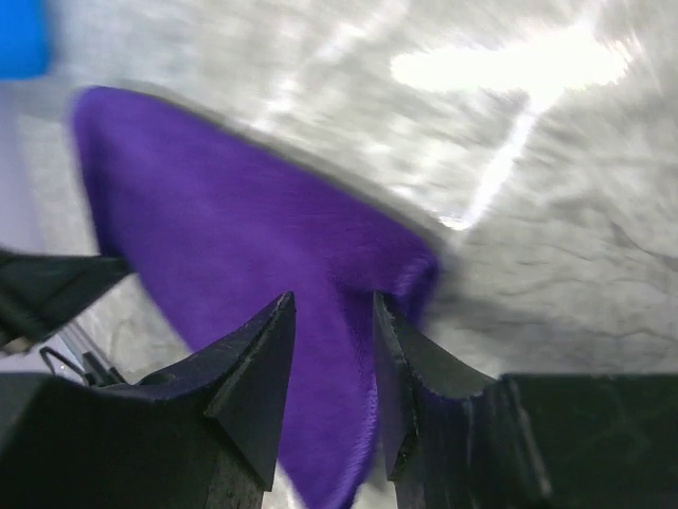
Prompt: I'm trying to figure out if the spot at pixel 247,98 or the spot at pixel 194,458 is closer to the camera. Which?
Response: the spot at pixel 194,458

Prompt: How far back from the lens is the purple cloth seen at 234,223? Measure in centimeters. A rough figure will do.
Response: 21 centimeters

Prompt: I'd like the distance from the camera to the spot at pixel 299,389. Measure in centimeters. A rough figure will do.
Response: 20 centimeters

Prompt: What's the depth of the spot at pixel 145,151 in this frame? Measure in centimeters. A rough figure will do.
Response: 25 centimeters

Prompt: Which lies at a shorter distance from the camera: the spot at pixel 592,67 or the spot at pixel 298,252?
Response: the spot at pixel 592,67

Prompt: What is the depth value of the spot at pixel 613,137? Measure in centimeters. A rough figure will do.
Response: 10 centimeters

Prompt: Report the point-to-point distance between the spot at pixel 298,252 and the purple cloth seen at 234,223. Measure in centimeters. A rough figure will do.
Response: 5 centimeters

